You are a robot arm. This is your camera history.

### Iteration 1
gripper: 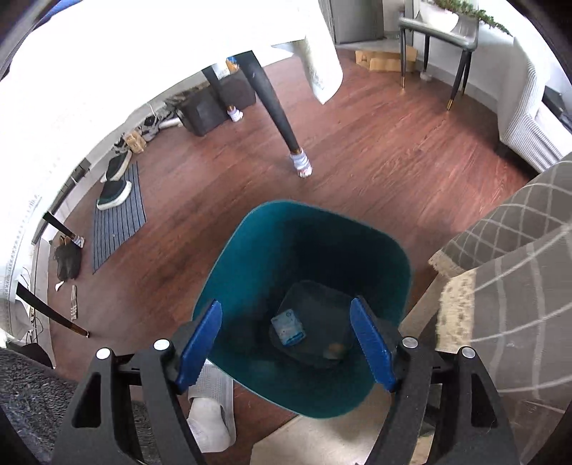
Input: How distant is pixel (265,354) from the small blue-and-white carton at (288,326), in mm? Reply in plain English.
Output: Somewhere around 83 mm.
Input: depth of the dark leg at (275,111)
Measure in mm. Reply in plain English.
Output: Looks like 468 mm.
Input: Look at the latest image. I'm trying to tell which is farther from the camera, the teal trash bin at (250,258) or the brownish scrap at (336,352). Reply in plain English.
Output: My answer is the brownish scrap.

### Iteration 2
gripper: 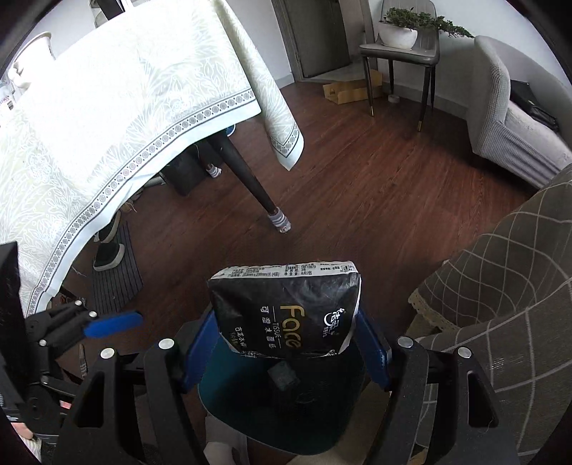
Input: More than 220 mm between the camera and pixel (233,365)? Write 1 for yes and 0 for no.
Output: 1
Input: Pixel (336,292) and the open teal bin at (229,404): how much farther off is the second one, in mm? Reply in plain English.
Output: Roughly 205 mm.
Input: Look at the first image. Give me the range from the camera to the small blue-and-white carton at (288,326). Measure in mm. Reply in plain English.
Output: I'd estimate 457 mm.
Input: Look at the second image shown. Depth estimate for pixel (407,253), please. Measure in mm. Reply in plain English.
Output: Somewhere near 584 mm.

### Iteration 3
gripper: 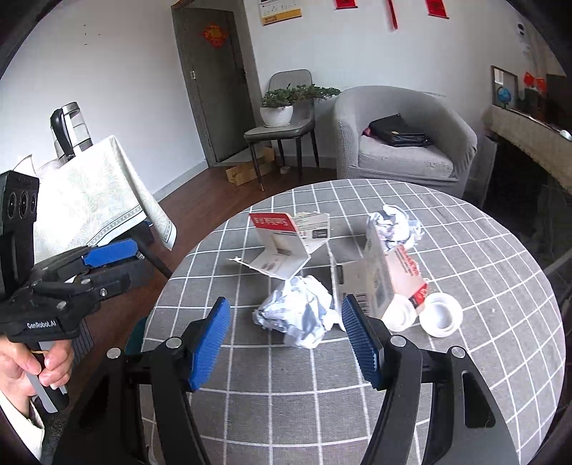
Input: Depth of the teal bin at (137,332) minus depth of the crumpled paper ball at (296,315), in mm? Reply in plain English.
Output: 311 mm.
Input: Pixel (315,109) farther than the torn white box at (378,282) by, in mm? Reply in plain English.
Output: Around 1220 mm, I think.

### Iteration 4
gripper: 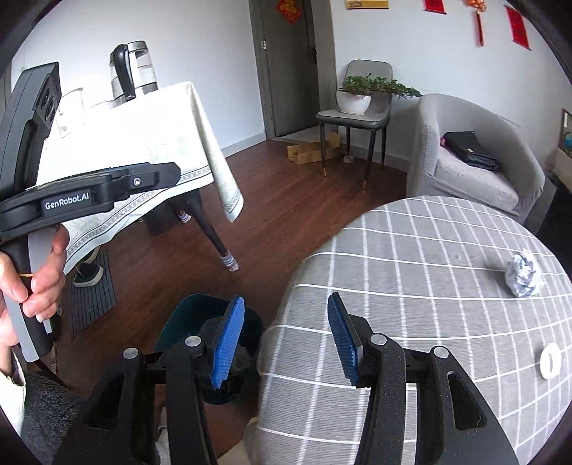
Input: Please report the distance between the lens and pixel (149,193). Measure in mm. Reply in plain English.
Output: Approximately 465 mm.
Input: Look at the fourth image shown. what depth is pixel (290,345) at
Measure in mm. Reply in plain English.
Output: 148 mm from the camera.
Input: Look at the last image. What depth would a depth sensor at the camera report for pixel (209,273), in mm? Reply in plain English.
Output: Depth: 897 mm.
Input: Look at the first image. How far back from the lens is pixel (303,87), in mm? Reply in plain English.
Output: Estimated at 977 mm.
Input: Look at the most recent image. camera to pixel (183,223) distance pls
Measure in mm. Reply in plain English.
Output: 1192 mm from the camera.
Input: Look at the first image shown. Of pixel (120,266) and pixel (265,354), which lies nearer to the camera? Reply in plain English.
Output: Pixel (265,354) is closer to the camera.
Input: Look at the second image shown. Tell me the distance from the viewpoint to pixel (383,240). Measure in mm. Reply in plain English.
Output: 629 mm, roughly.
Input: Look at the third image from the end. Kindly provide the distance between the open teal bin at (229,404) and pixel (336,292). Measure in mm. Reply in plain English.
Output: Best guess: 351 mm.
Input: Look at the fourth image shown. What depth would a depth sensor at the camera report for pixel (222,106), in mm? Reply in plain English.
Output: It's roughly 1665 mm from the lens.
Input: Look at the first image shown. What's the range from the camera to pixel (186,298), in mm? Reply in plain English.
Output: 559 mm, roughly.
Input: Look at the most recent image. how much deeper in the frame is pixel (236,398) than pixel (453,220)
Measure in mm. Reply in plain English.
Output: Pixel (236,398) sits 276 mm further back.
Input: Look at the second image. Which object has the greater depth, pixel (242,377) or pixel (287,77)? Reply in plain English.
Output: My answer is pixel (287,77).
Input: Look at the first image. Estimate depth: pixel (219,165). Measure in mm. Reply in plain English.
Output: Depth: 782 mm.
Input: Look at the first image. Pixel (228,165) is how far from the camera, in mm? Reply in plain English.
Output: Approximately 766 mm.
